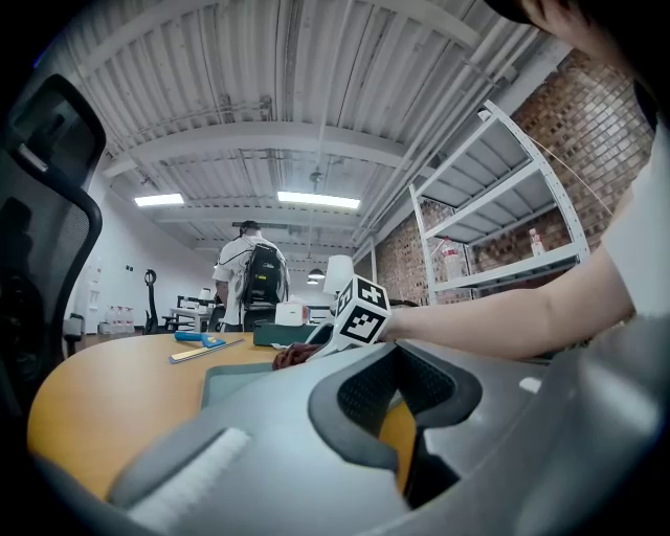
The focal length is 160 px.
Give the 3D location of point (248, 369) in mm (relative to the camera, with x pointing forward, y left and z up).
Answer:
(252, 172, -199)

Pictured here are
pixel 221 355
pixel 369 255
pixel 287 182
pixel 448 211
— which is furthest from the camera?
pixel 369 255

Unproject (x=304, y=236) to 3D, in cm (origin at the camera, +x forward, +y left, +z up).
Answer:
(430.8, 93.2, 85.7)

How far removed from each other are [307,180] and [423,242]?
2.293 metres

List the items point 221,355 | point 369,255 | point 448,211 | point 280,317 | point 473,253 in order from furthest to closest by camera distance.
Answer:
point 369,255, point 448,211, point 473,253, point 280,317, point 221,355

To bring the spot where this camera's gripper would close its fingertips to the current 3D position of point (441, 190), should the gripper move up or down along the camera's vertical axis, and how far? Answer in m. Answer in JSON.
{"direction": "up", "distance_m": 0.738}

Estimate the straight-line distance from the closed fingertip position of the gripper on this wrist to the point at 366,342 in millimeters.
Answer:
135

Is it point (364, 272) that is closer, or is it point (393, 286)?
point (393, 286)

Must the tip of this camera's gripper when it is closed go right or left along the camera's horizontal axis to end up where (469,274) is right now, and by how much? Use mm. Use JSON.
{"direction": "right", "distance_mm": 1253}

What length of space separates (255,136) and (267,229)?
8.947 ft

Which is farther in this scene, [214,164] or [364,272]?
[364,272]

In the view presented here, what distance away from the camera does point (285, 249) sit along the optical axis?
4.530 metres

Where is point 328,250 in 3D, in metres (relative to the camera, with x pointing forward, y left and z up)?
(4.779, 0.285, 0.489)

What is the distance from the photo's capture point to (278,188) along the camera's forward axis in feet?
8.979

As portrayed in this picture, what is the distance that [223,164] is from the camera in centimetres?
204.7

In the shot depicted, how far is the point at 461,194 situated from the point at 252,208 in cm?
377.3

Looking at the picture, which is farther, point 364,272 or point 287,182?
point 364,272

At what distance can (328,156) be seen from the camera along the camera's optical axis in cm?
208.7

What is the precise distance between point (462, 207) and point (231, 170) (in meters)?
3.428

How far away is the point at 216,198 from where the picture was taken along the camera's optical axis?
9.245 ft

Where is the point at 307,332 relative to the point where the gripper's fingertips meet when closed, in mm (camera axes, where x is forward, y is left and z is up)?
(391, 109, -166)

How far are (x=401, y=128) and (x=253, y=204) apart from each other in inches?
124.28

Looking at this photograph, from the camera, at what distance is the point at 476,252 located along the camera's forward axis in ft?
4.069

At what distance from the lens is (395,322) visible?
25.1 cm

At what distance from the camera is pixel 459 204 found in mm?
1344

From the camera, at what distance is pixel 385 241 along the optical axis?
3.353 m

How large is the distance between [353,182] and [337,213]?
97.6 centimetres
